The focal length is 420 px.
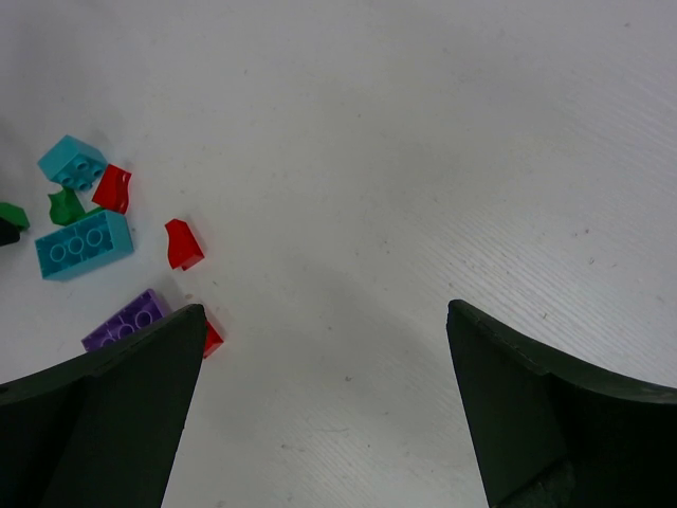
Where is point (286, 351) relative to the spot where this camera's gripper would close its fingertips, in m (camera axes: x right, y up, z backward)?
(-0.032, -0.045, -0.136)

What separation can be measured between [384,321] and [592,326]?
0.127 m

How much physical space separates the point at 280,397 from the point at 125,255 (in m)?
0.157

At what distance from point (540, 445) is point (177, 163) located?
0.307 meters

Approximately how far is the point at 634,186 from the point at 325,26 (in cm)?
23.7

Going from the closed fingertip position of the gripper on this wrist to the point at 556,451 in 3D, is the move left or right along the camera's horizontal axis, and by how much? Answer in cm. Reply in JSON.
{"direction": "right", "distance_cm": 4.4}

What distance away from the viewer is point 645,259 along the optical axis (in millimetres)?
250

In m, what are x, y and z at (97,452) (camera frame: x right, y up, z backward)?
(-0.049, -0.039, -0.083)

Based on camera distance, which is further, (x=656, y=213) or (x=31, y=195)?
(x=31, y=195)

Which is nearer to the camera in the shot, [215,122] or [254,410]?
[254,410]

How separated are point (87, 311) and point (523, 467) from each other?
1.073 ft

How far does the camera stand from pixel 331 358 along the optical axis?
0.279 m

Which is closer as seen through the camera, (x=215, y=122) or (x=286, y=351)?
(x=286, y=351)

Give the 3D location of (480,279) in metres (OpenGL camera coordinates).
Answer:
(0.089, -0.015, -0.267)

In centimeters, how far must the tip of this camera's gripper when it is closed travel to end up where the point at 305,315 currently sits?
13.9

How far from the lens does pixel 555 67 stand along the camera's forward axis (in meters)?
0.273

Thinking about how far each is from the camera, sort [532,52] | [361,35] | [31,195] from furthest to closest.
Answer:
[31,195] > [361,35] > [532,52]

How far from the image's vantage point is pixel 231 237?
30.2 cm

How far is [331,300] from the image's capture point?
283 millimetres

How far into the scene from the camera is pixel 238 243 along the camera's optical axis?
30.1 cm

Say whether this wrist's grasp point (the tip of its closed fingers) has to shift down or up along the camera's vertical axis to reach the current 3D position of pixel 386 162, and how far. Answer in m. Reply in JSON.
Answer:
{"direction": "up", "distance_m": 0.084}

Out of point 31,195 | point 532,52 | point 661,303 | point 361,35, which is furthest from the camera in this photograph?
point 31,195

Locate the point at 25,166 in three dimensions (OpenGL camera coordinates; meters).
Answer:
(-0.262, 0.075, -0.344)

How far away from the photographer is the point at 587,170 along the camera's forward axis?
26.2 cm

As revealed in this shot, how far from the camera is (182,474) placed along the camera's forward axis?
289 mm

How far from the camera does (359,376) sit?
0.274 meters

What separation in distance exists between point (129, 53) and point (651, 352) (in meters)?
0.430
